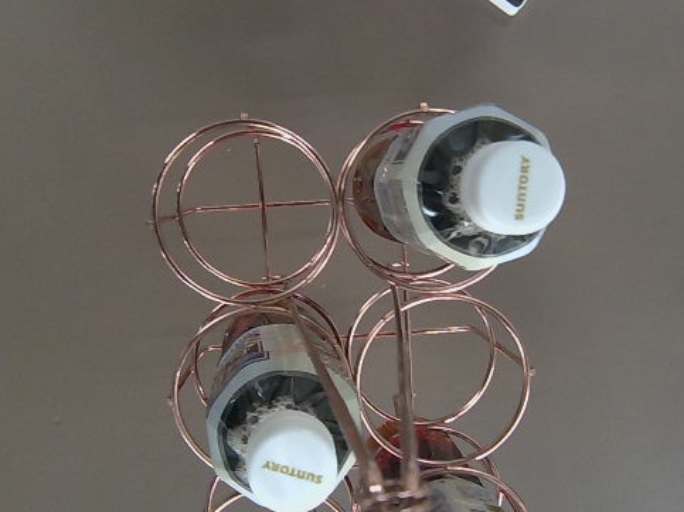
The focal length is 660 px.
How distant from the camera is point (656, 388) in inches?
19.81

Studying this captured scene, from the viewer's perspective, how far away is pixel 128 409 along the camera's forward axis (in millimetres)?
481

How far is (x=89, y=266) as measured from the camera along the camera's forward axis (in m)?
0.48

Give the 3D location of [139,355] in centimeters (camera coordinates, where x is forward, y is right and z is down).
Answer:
(48.1, -14.7, 7.3)

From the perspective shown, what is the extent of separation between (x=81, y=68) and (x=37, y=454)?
280 millimetres

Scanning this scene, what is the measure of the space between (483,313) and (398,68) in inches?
7.61

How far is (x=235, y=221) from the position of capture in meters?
0.48

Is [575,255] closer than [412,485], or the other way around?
[412,485]

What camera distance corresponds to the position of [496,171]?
223mm

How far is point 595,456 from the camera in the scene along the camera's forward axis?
50.1 cm

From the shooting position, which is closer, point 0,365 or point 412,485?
point 412,485

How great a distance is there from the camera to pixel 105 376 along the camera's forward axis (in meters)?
0.48

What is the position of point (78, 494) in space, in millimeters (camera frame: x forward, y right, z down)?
(480, -192, 174)

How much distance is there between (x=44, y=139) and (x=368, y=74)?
9.36 inches

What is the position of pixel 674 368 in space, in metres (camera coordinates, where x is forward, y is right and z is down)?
(0.504, 0.258, 0.087)

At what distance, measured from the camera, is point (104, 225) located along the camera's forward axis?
1.570 ft

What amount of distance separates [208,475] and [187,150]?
9.43 inches

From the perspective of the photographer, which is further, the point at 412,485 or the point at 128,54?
the point at 128,54

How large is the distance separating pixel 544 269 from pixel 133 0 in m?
0.36

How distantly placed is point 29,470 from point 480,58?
44.8 cm

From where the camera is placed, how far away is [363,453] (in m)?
0.22
